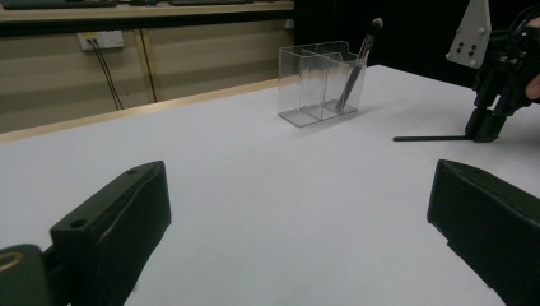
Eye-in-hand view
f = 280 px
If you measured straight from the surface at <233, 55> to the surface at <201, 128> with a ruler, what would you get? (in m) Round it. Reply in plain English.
Approximately 1.40 meters.

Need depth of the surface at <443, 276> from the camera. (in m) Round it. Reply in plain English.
I'd say 0.20 meters.

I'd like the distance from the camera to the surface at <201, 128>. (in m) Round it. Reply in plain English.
I'd estimate 0.40 meters.

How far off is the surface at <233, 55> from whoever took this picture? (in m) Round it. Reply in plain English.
I'd estimate 1.68 meters.

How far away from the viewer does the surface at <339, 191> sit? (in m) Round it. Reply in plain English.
Looks like 0.28 meters.

